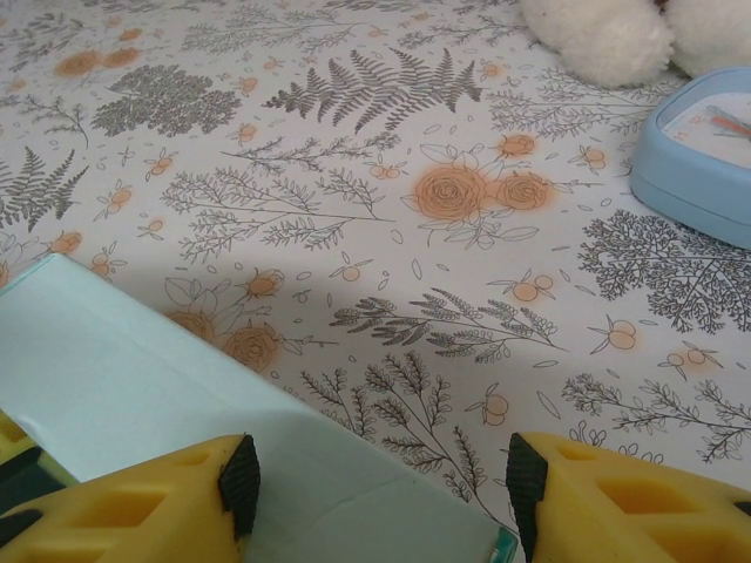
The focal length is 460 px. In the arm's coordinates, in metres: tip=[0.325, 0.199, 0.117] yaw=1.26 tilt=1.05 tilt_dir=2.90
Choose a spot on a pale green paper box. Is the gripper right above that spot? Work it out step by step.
Pale green paper box: pixel (108, 384)
Going straight down, the gripper lands at: (389, 465)
Error right in the picture: about -0.070 m
Error up in the picture: about 0.021 m
Picture right, in the arm's axes = (cos(yaw), sin(yaw)) = (cos(1.26), sin(1.26)) = (0.306, 0.952)
Picture up, in the arm's axes = (-sin(yaw), cos(yaw)) = (-0.952, 0.306)
Move = error right * picture right + error up * picture up = -0.070 * (0.306, 0.952) + 0.021 * (-0.952, 0.306) = (-0.041, -0.060) m
New position = tip + move = (0.325, 0.199) + (-0.041, -0.060) = (0.284, 0.139) m
Distance to move = sqrt((-0.041)^2 + (-0.060)^2) = 0.073 m
Lined up (within 0.02 m)? 0.073 >= 0.02, so no
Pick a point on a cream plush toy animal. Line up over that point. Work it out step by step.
Cream plush toy animal: pixel (616, 43)
Going straight down, the gripper lands at: (389, 465)
Error right in the picture: about 0.138 m
Error up in the picture: about 0.246 m
Picture right, in the arm's axes = (cos(yaw), sin(yaw)) = (cos(1.26), sin(1.26)) = (0.306, 0.952)
Picture up, in the arm's axes = (-sin(yaw), cos(yaw)) = (-0.952, 0.306)
Move = error right * picture right + error up * picture up = 0.138 * (0.306, 0.952) + 0.246 * (-0.952, 0.306) = (-0.192, 0.207) m
New position = tip + move = (0.325, 0.199) + (-0.192, 0.207) = (0.133, 0.406) m
Distance to move = sqrt((-0.192)^2 + 0.207^2) = 0.282 m
Lined up before the move (within 0.02 m)? 0.282 >= 0.02, so no
